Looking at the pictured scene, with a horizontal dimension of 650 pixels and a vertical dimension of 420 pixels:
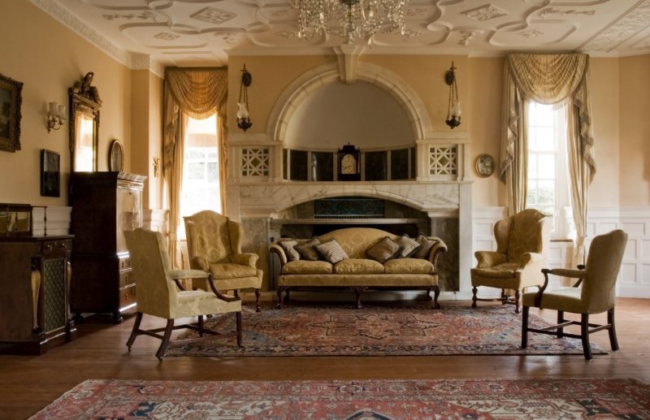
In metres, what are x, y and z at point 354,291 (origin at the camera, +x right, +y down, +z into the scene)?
(0.39, 1.06, 6.70)

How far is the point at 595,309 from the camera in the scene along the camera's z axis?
431cm

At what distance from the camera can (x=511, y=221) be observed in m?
7.04

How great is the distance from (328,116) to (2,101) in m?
4.50

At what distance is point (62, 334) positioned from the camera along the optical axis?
489cm

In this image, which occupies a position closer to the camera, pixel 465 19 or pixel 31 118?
pixel 31 118

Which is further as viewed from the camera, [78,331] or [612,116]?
[612,116]

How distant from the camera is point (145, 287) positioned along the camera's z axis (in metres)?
4.51

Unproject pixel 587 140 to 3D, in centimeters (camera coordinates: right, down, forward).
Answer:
(382, -102, 753)

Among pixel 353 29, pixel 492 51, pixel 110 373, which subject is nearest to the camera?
pixel 110 373

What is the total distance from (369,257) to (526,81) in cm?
351

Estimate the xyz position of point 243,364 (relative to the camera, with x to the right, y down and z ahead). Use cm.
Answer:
(-66, 124, 415)

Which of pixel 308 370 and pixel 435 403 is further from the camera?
pixel 308 370

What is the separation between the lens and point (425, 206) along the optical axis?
746cm

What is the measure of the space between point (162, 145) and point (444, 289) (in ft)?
16.2

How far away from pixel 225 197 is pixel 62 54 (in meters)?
3.16

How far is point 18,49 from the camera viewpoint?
17.0ft

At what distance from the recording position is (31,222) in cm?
524

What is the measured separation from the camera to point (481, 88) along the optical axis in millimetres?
7809

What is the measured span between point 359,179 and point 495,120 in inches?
87.5

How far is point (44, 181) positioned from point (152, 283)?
2171mm

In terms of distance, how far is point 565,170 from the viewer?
7922 mm

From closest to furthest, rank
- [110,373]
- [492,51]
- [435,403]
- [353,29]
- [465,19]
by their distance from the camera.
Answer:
1. [435,403]
2. [110,373]
3. [353,29]
4. [465,19]
5. [492,51]
